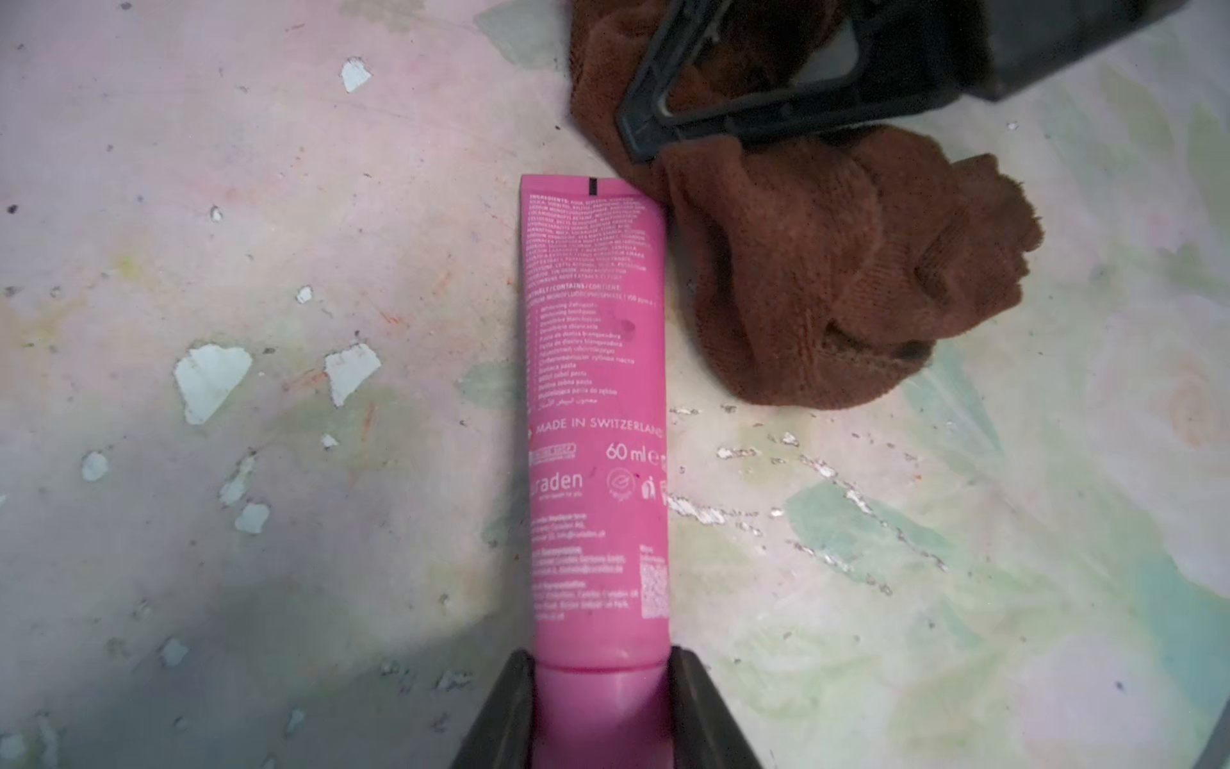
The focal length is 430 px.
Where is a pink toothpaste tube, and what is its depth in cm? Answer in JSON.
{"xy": [591, 225], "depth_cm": 11.9}
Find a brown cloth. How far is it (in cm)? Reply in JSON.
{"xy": [856, 244], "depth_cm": 9.7}
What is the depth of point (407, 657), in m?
0.101
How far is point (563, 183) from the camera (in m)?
0.126
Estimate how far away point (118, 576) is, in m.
0.099
